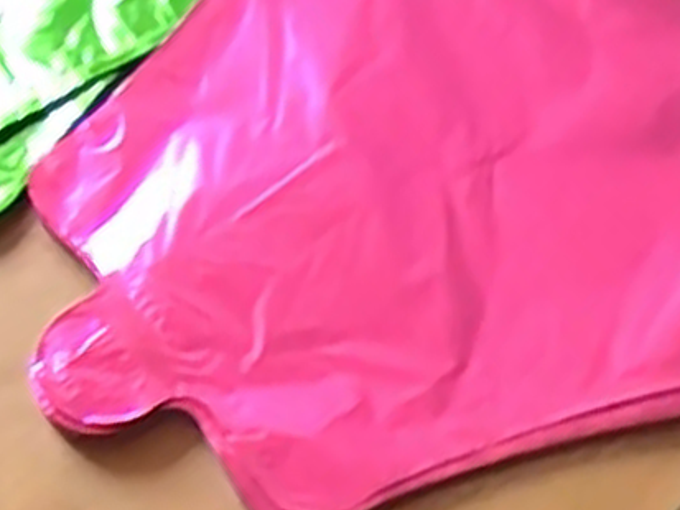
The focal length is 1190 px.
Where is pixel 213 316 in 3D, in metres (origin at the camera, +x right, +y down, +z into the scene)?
(-0.041, 0.020, 0.380)

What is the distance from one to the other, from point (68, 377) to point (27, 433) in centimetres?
2.3

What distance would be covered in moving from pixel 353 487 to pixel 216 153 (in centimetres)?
13.3

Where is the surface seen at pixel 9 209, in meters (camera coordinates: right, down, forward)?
(-0.117, -0.016, 0.413)

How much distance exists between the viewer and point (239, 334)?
14.82 inches

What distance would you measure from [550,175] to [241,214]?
0.107m

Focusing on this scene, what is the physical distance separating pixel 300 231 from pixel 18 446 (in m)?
0.115

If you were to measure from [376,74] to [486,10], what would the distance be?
0.181 feet

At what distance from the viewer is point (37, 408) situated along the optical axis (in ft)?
1.203

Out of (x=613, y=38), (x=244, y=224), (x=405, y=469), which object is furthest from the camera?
(x=613, y=38)

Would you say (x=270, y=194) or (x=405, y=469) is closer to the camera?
(x=405, y=469)

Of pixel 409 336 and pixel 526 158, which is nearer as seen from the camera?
pixel 409 336

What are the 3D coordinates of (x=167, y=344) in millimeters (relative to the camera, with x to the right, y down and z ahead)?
(-54, 28, 372)

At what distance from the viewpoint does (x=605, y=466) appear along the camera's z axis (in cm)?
36.0

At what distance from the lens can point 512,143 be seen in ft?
1.389

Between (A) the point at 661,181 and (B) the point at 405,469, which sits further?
(A) the point at 661,181

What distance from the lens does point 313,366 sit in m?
0.373

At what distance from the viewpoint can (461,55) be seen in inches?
17.53

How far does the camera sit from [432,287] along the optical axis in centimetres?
39.0

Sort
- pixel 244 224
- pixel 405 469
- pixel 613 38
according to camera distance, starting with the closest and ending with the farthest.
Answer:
pixel 405 469 < pixel 244 224 < pixel 613 38

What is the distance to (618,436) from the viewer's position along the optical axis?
36.5cm

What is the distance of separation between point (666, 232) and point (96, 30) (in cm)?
22.1

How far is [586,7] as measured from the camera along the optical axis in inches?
17.92
